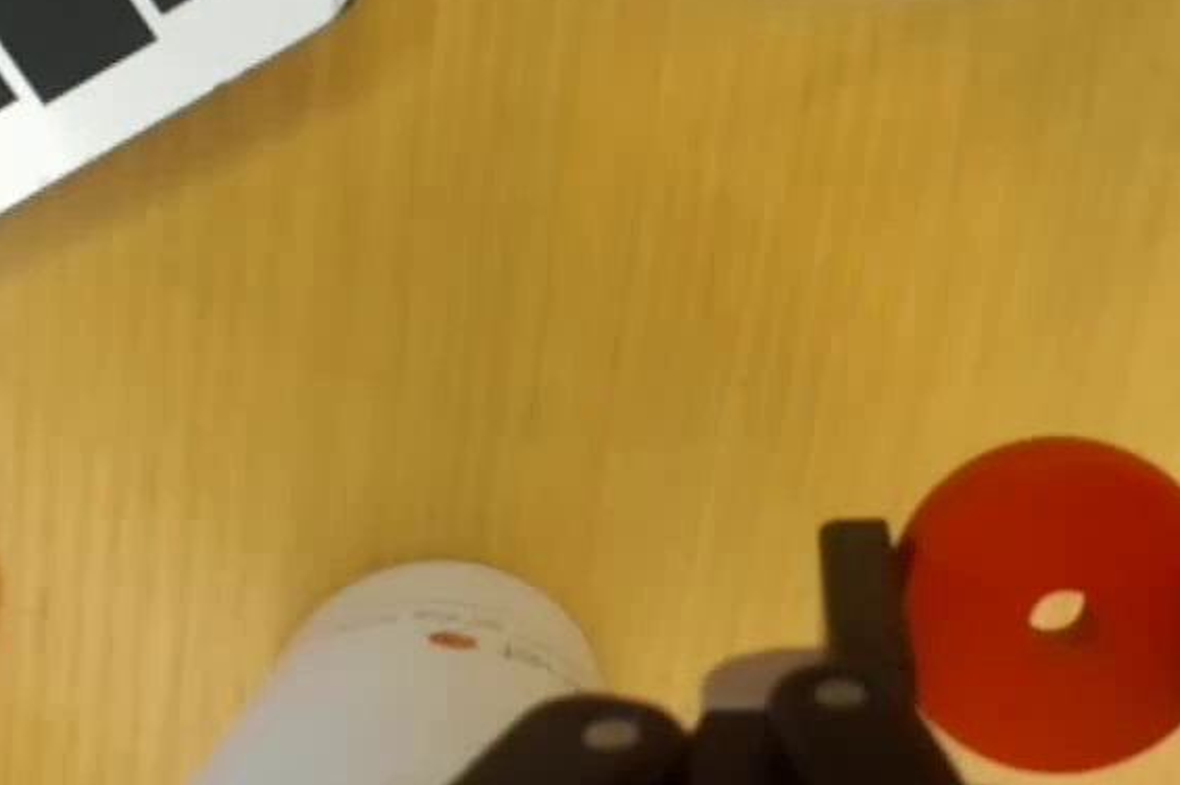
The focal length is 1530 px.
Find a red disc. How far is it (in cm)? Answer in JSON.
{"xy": [1064, 562], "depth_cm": 16.4}
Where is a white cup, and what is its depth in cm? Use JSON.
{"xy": [441, 646], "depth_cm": 23.0}
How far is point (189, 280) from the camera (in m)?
0.253
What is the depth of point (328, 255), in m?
0.255
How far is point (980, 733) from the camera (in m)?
0.167
